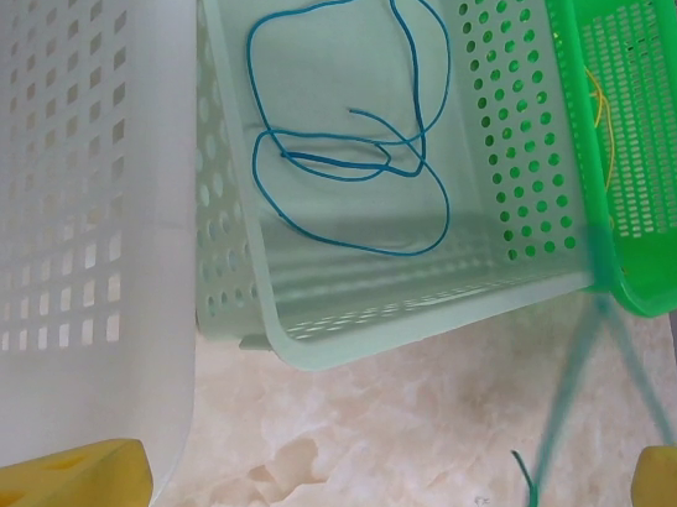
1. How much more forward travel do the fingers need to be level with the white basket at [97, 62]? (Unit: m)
0.077
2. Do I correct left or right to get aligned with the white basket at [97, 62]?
left
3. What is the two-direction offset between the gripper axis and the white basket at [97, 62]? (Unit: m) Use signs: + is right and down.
(-0.081, -0.070)
